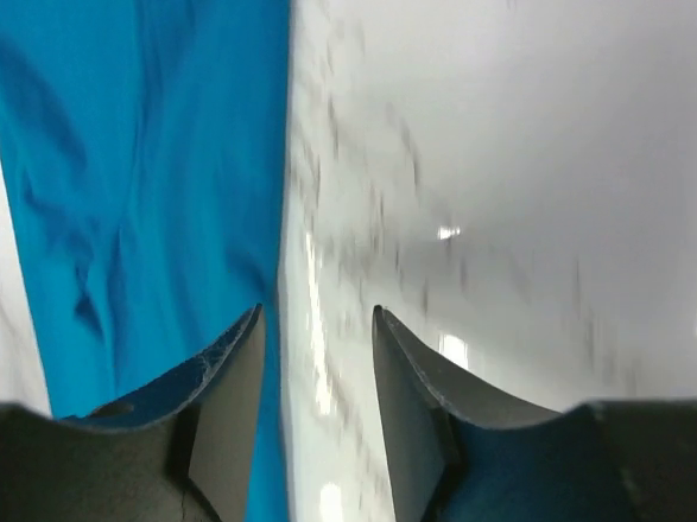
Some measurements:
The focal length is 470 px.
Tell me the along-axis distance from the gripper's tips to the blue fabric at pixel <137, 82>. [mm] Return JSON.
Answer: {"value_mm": 123}
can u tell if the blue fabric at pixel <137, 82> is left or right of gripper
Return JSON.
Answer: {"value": "left"}
